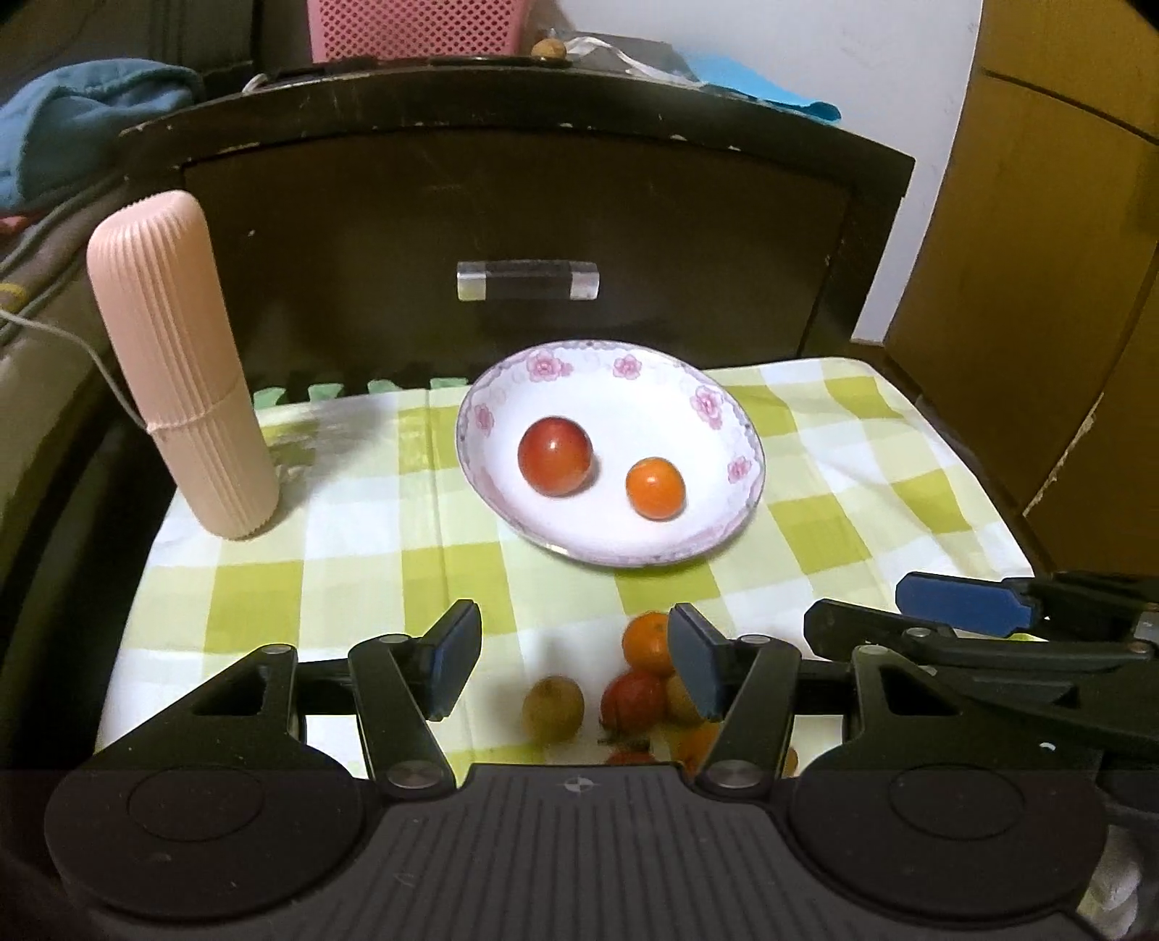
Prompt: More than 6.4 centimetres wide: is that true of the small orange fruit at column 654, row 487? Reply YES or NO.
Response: NO

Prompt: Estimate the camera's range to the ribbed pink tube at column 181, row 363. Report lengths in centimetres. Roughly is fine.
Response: 19 centimetres, roughly.

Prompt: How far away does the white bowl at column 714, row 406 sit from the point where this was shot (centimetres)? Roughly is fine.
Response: Depth: 36 centimetres.

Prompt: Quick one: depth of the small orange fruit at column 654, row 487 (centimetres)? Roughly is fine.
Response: Somewhere near 30 centimetres.

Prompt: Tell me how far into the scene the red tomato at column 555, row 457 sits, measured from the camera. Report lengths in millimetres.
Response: I'd estimate 295 millimetres.

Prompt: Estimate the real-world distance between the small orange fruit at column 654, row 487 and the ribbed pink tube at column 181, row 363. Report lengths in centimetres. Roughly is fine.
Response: It comes to 25 centimetres.

